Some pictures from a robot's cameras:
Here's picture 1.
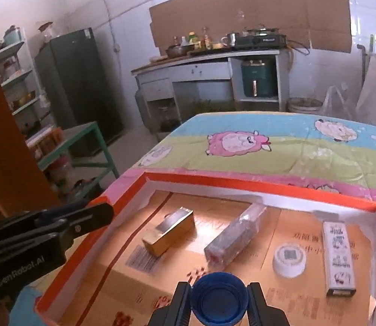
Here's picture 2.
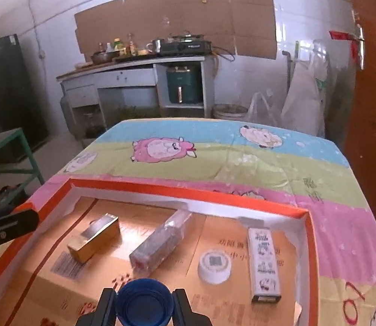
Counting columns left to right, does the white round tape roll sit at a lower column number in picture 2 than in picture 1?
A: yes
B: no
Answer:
A
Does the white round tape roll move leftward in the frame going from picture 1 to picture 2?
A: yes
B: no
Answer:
A
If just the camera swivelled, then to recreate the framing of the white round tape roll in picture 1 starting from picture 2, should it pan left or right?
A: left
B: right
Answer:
A
